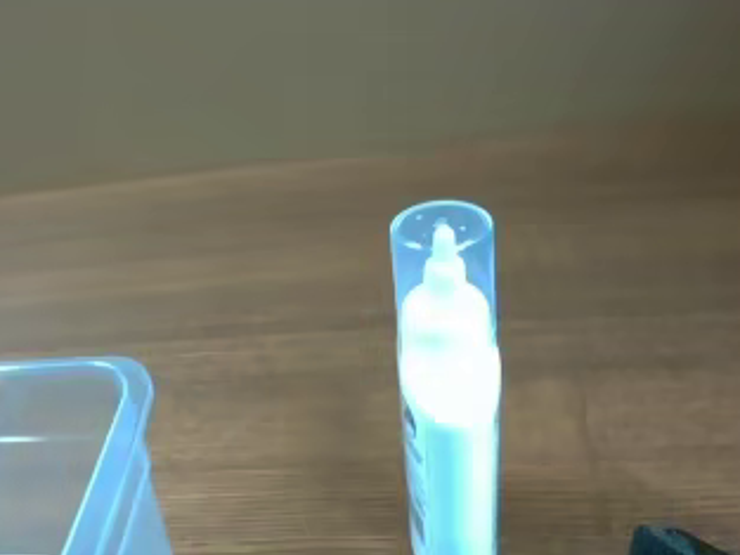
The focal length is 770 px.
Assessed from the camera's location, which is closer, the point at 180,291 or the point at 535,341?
the point at 535,341

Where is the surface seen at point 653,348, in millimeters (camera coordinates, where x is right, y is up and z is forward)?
(133, -34, 383)

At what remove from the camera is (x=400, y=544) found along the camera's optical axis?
0.30m

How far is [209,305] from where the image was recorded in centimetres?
45.2

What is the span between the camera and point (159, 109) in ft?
1.91

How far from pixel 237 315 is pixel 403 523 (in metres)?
0.18

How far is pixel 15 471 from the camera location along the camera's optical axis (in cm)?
28.9

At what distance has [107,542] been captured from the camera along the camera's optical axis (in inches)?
7.70

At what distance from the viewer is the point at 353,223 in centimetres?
51.7

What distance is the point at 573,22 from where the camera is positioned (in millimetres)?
559

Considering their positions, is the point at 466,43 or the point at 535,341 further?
the point at 466,43

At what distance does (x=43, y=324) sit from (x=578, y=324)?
30.9 centimetres

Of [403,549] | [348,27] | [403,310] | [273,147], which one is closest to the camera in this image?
[403,310]

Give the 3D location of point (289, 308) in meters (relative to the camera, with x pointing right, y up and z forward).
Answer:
(-0.047, -0.018, 0.442)

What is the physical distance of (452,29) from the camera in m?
0.56

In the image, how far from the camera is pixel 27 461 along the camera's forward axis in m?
0.28

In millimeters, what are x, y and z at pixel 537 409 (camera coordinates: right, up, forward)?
(74, -59, 356)

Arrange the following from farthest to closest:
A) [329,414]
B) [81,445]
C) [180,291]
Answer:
1. [180,291]
2. [329,414]
3. [81,445]

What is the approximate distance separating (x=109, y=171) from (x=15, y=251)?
0.11 m

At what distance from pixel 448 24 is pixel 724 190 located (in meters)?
0.21

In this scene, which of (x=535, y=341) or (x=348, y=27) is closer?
(x=535, y=341)

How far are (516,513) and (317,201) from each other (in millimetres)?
294

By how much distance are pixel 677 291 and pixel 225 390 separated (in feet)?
0.79
